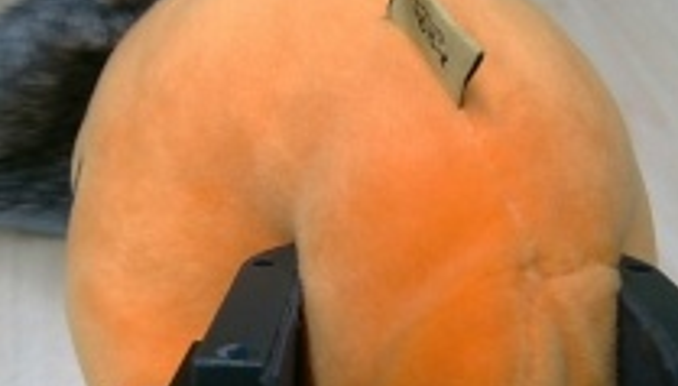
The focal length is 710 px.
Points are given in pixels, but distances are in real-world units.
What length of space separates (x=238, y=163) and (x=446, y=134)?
3.0 centimetres

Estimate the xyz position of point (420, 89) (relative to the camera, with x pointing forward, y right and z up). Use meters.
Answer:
(0.090, 0.010, 0.013)

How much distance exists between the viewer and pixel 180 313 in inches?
4.08

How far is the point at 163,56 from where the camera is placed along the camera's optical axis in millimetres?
111

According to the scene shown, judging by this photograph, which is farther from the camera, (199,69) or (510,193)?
(199,69)

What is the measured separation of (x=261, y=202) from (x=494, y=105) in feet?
0.111

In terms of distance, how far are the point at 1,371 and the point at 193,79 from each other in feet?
0.436

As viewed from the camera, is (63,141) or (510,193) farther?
(63,141)

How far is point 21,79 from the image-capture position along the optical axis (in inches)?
7.08

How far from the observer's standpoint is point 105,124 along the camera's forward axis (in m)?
0.120

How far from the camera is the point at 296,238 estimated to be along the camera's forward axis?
93 mm

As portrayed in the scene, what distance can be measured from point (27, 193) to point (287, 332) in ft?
0.508

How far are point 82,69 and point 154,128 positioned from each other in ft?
0.264

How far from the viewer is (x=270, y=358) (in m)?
0.072

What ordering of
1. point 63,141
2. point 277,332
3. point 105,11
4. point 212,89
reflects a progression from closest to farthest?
point 277,332 < point 212,89 < point 105,11 < point 63,141

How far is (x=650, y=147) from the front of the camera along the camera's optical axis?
0.252m

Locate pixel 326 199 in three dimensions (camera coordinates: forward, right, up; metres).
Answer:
(0.088, -0.002, -0.001)

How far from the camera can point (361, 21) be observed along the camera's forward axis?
0.320ft

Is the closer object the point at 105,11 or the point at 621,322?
the point at 621,322

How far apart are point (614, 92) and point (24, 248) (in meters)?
0.218

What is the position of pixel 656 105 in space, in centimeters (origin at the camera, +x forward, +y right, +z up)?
(26.7, 12.2, 3.3)

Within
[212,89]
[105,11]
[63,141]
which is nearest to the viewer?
[212,89]

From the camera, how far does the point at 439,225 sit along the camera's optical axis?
0.082 m
